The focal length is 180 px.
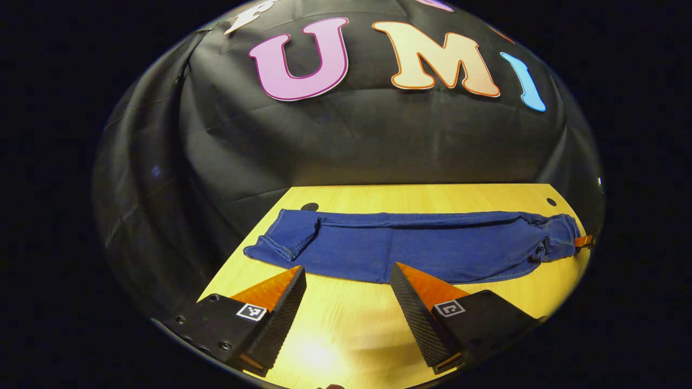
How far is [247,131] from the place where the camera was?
16.70 inches

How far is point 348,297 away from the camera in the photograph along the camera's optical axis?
219mm

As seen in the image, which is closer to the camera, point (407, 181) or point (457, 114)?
point (457, 114)

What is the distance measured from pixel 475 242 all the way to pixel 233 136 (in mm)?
712

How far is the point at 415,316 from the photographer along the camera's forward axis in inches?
2.98

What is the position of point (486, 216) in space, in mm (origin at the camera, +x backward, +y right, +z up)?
(-277, 300, -45)

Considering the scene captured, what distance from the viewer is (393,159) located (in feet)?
1.38

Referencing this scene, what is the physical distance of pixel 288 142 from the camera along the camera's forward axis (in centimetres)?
43.8

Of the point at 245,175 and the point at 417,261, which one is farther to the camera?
the point at 245,175

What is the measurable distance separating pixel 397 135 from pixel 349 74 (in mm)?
198

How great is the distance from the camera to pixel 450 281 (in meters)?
0.20

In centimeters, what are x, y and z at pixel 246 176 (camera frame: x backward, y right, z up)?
(-53.1, -34.7, 8.4)

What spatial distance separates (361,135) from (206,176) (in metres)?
0.62

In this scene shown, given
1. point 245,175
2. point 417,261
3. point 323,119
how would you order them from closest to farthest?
point 417,261, point 323,119, point 245,175

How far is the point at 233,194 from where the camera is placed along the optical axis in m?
0.57

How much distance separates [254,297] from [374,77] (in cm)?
43.4

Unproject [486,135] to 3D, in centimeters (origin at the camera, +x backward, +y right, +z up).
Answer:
(-30.7, 36.3, 18.2)

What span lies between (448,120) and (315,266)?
45.0 centimetres

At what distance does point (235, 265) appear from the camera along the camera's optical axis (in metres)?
0.29

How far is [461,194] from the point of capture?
1.264 feet

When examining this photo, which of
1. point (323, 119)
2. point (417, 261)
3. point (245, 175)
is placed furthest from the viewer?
point (245, 175)

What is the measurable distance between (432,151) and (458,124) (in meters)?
0.11
